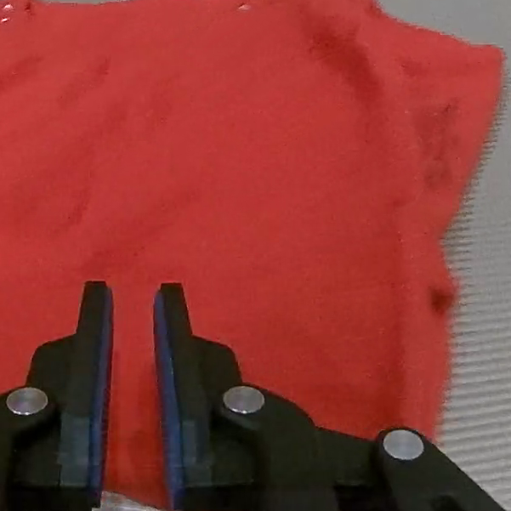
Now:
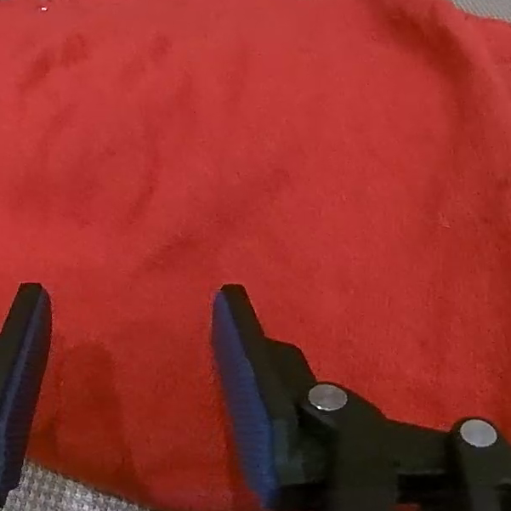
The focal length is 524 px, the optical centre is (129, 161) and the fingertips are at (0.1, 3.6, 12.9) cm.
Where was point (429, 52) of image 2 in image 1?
[349, 69]
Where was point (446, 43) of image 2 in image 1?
[363, 62]
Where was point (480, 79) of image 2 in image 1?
[386, 99]
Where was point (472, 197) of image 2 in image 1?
[374, 212]
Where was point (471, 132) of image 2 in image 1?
[376, 149]
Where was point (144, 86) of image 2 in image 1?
[88, 99]
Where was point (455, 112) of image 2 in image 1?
[366, 129]
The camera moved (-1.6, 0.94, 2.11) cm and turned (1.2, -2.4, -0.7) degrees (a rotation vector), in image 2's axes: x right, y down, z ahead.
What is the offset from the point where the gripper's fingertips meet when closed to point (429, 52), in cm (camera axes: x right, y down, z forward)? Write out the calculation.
In image 1: (349, 69)
Lens distortion: too large to triangulate
Estimated depth ≈ 16.5 cm
Right of the camera ≈ 10.9 cm
Down from the camera ≈ -4.0 cm
From the fingertips = (right, down, depth) - fingertips = (10.9, -4.0, 16.5) - (0.1, 3.6, 12.9) = (10.8, -7.6, 3.6) cm
If I closed now, would that point be between the fingertips? no
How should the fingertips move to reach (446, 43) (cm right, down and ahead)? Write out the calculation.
In image 1: (363, 62)
Lens distortion: too large to triangulate
Estimated depth ≈ 15.3 cm
Right of the camera ≈ 10.9 cm
Down from the camera ≈ -4.1 cm
From the fingertips = (right, down, depth) - fingertips = (10.9, -4.1, 15.3) - (0.1, 3.6, 12.9) = (10.8, -7.7, 2.4) cm
If I closed now, would that point be between the fingertips? no
